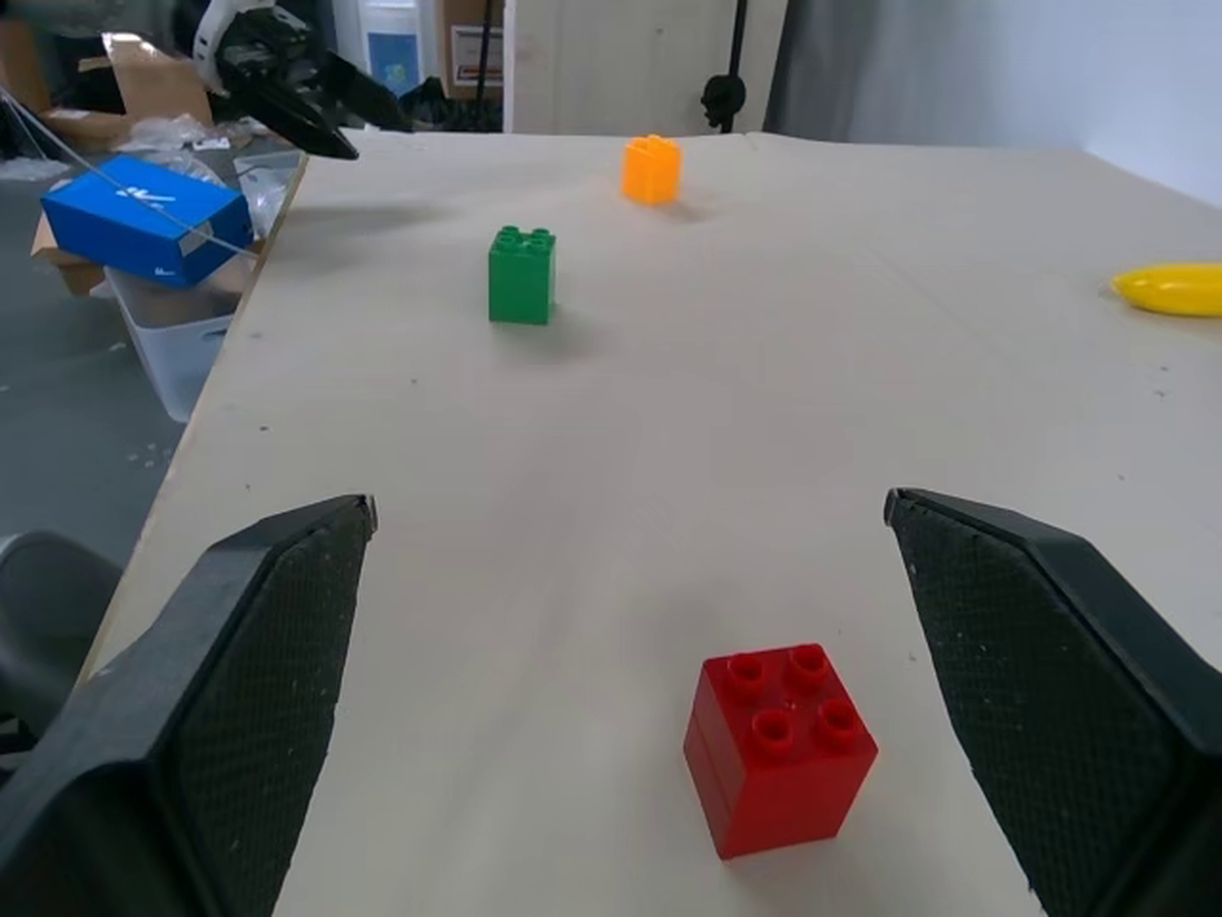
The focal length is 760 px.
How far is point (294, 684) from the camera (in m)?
0.075
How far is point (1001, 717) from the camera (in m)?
0.077
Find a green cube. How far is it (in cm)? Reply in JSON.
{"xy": [520, 256], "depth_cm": 37.0}
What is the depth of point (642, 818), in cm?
18.5
